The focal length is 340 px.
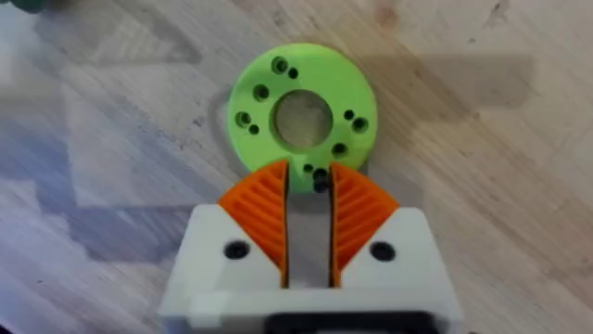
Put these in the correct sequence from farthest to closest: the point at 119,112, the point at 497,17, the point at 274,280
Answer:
1. the point at 119,112
2. the point at 497,17
3. the point at 274,280

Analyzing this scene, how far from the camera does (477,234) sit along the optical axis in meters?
0.232

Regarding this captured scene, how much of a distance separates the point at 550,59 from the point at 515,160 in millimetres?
64

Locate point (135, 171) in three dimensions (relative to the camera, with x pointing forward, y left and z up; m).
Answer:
(0.236, 0.115, -0.006)

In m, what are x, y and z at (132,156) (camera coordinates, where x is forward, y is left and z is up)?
(0.234, 0.116, 0.004)

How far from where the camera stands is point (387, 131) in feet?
0.724

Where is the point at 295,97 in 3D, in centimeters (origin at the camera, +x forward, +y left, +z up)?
(21.7, 0.3, 4.1)

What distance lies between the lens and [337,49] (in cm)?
21.2

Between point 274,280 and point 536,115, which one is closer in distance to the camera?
point 274,280

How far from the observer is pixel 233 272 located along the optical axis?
126 mm

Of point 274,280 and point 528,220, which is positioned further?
point 528,220

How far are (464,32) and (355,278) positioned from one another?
167 millimetres

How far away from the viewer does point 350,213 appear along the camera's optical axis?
0.542ft

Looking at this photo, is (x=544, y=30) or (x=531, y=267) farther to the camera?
(x=531, y=267)

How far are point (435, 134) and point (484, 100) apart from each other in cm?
3.6

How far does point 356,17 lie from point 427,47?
0.157 feet

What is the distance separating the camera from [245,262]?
13.0cm

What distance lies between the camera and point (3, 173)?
0.243 meters

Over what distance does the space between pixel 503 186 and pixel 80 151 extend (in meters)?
0.289

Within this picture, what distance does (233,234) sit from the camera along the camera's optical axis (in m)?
0.143

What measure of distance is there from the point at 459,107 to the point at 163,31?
194 mm

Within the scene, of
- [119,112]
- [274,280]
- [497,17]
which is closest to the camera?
[274,280]

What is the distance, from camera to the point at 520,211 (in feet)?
0.746
